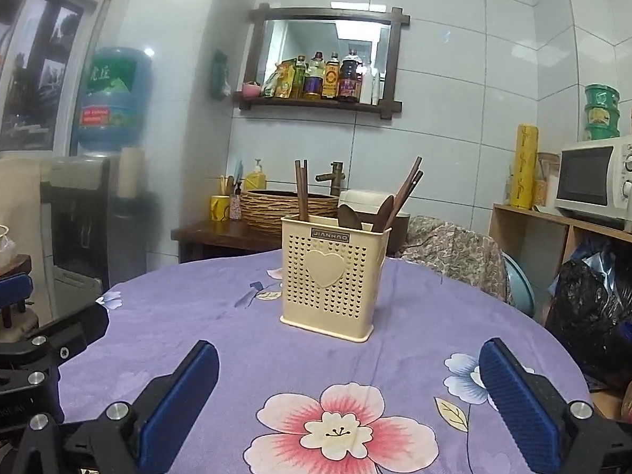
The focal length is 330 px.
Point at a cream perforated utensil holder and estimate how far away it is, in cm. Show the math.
Position in the image: (332, 264)
Edge pixels: (283, 269), (378, 285)
Size in the image = √((378 − 283)² + (285 − 269)²) = 96 px
Real size ≈ 13.4 cm
Depth = focal length × real size ÷ size in the image = 330 × 13.4 ÷ 96 = 46.1 cm
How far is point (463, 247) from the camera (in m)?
1.007
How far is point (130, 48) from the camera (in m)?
0.795
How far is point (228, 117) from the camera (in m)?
1.374
